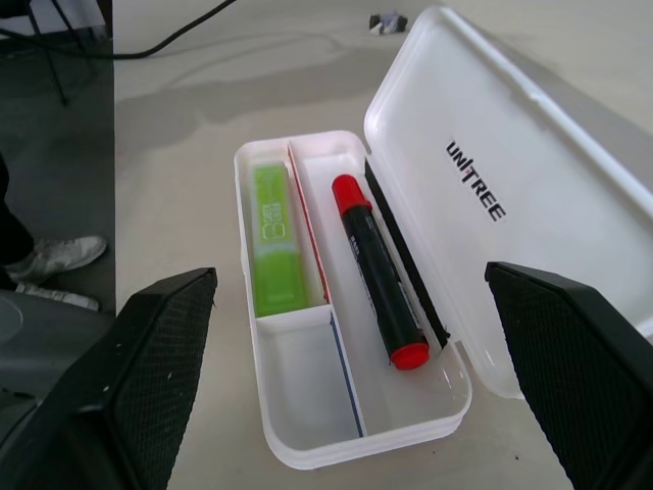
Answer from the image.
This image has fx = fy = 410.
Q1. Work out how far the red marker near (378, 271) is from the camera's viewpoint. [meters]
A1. It's 0.203 m away.

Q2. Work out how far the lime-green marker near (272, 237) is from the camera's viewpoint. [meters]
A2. It's 0.224 m away.

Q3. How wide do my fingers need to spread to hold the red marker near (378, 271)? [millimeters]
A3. It measures about 17 mm.

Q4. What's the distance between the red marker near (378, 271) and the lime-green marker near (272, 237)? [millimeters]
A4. Looks like 62 mm.

